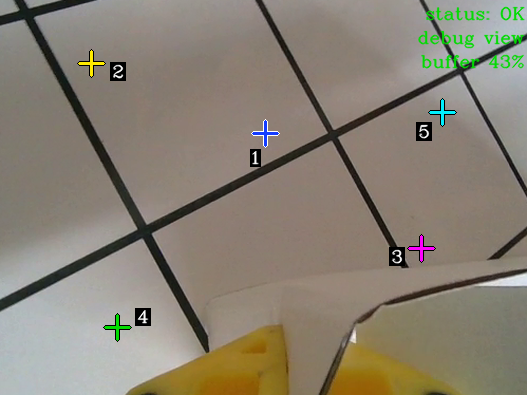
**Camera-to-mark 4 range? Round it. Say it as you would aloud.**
Sixteen centimetres

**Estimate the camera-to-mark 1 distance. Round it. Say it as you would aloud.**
Nineteen centimetres

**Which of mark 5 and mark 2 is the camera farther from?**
Mark 5

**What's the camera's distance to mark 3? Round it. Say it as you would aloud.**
Twenty-one centimetres

